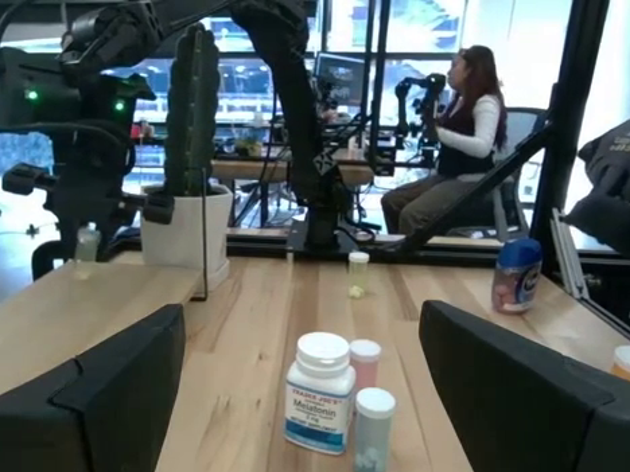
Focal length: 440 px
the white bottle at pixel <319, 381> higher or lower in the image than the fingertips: lower
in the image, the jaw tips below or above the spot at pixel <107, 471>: above
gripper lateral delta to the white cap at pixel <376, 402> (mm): 67 right
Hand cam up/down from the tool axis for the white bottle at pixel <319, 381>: down
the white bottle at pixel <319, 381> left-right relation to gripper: right
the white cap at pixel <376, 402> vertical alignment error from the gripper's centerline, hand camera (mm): 146 down
